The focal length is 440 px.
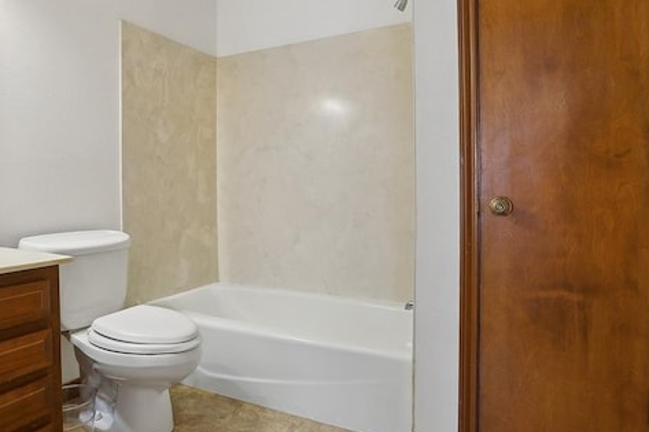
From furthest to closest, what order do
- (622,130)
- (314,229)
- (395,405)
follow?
(314,229), (395,405), (622,130)

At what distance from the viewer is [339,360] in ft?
6.18

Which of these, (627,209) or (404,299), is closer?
(627,209)

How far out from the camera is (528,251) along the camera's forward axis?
4.94 ft

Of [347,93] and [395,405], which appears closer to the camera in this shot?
[395,405]

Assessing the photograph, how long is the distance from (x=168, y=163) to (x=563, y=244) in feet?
6.48

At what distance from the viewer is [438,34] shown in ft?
5.14

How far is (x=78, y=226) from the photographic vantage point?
6.64ft

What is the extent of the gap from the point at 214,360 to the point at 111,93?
142 cm

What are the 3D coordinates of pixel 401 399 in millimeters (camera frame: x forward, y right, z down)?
(1790, 290, 708)

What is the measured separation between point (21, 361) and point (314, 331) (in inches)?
63.9

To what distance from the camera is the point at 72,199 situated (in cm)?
199

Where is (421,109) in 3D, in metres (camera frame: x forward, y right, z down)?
(1.61, 0.34, -0.38)

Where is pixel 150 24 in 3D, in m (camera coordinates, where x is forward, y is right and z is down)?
(2.33, -0.96, -1.06)

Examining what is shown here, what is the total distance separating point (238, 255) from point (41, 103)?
4.79 ft

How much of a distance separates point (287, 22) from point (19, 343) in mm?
2182

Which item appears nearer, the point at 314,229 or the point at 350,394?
the point at 350,394

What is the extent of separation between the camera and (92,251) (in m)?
1.76

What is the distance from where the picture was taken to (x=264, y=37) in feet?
8.86

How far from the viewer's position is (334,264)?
263cm

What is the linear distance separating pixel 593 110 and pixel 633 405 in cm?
88

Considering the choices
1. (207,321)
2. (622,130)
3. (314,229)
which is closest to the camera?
(622,130)

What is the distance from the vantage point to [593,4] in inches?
54.6
